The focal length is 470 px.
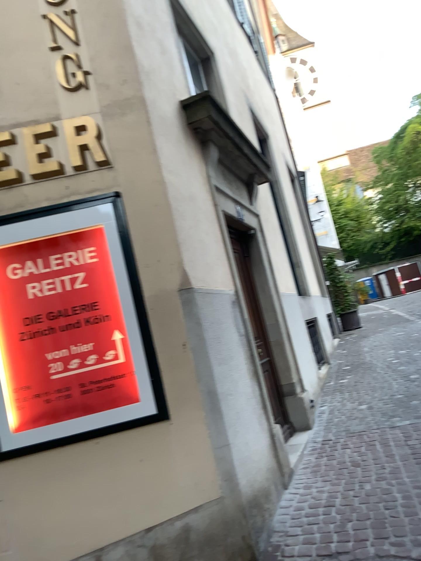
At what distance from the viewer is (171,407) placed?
282 centimetres

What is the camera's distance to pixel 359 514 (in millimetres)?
3025

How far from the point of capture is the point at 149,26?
11.9 ft

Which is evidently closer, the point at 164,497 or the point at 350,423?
the point at 164,497

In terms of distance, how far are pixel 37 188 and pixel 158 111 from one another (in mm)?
1023

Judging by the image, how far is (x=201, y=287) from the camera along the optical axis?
10.7 ft

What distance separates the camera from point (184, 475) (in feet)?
9.10

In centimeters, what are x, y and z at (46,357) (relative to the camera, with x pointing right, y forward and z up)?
(-103, 292, -49)

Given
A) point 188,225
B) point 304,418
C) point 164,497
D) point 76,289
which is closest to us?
point 164,497

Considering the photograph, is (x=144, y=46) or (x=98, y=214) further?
(x=144, y=46)

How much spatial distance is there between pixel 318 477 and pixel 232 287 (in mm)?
1667

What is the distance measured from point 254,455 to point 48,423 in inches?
54.6

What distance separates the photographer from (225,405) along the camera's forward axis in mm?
3072

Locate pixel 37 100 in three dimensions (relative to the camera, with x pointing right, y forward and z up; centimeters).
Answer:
(-113, 304, 116)

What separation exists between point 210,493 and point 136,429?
578mm

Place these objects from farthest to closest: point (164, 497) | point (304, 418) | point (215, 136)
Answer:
1. point (304, 418)
2. point (215, 136)
3. point (164, 497)

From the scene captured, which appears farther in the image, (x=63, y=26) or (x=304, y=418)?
(x=304, y=418)

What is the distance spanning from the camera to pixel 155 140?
10.2 feet

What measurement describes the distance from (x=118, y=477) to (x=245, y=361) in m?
1.35

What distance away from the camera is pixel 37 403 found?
2883 millimetres

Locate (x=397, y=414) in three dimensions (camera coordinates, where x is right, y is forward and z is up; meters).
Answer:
(1.88, 4.74, -1.37)

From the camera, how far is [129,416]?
277 centimetres

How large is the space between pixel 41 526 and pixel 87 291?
1.39 metres
